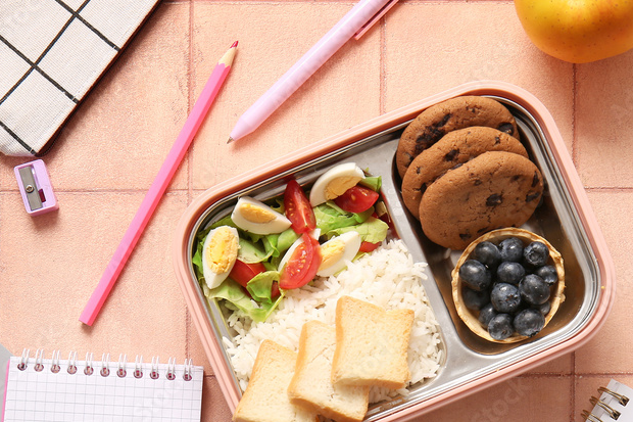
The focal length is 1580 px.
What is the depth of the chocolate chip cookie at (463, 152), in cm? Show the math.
Edges: (403, 199), (516, 139)
Real size parallel to the image plane ≈ 6.5 cm
Size in pixels = √((516 − 403)² + (199 − 139)²) = 128 px
Distance = focal length × real size / size in pixels = 1580 × 6.5 / 128 = 80.2 cm
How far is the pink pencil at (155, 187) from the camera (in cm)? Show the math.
Edges: (237, 42), (84, 323)
Real size parallel to the image plane ≈ 17.3 cm
Size in pixels = √((237 − 84)² + (323 − 42)²) = 320 px
Distance = focal length × real size / size in pixels = 1580 × 17.3 / 320 = 85.4 cm
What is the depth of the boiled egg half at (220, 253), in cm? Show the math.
Edges: (227, 225), (209, 288)
Real size parallel to the image plane ≈ 3.3 cm
Size in pixels = √((227 − 209)² + (288 − 225)²) = 66 px
Distance = focal length × real size / size in pixels = 1580 × 3.3 / 66 = 79.0 cm
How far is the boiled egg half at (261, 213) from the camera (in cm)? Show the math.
Edges: (237, 201), (289, 227)
Real size parallel to the image plane ≈ 3.0 cm
Size in pixels = √((289 − 237)² + (227 − 201)²) = 58 px
Distance = focal length × real size / size in pixels = 1580 × 3.0 / 58 = 81.7 cm
